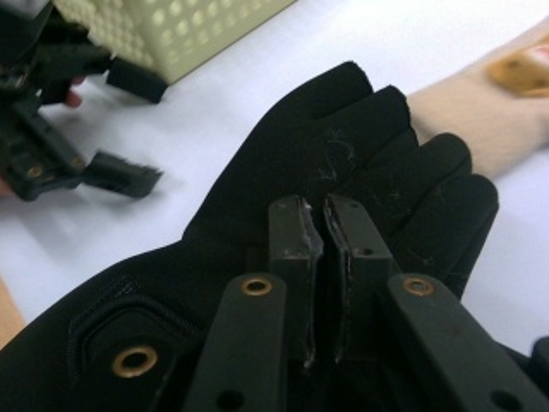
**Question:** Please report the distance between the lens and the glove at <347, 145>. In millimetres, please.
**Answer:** approximately 154 mm

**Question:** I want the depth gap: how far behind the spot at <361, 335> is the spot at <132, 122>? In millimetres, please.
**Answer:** approximately 211 mm

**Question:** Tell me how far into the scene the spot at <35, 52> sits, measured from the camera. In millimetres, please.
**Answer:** approximately 222 mm

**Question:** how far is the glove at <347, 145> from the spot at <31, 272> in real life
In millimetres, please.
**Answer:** approximately 198 mm

